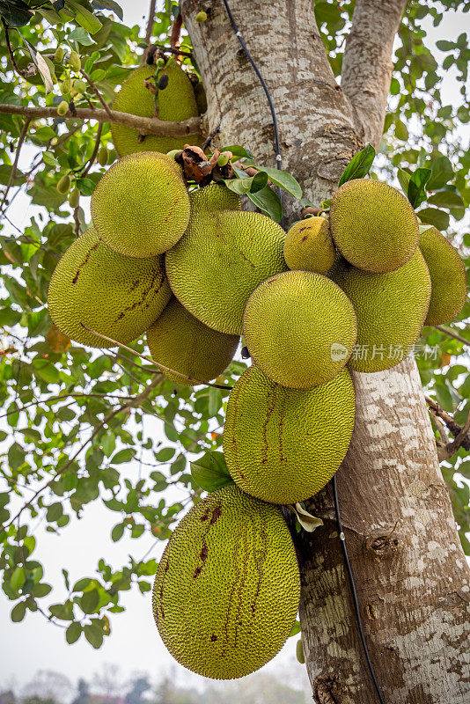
Q1. What's the physical length of the jackfruit stem @ (152, 361)? Give it in centimeters.
A1. 38

Q2. narrower than 41 cm, the jackfruit @ (227, 585)? (Y/N)
A2. Y

Q3. Seen from the camera, which is farther off, the jackfruit @ (227, 585) or the green leaf @ (282, 180)?
A3. green leaf

Q4. Kindly provide the distance between the jackfruit @ (227, 585) and the jackfruit stem @ (152, 361). Give it in centimeters.
A4. 52

